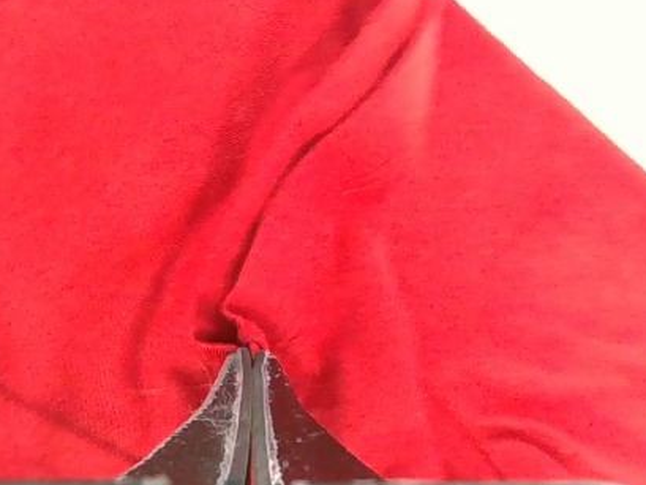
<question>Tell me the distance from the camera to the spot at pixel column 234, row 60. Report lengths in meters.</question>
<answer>0.17</answer>
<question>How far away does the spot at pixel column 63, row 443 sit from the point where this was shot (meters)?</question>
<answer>0.14</answer>
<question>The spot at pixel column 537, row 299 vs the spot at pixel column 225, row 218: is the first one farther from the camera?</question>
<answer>yes</answer>
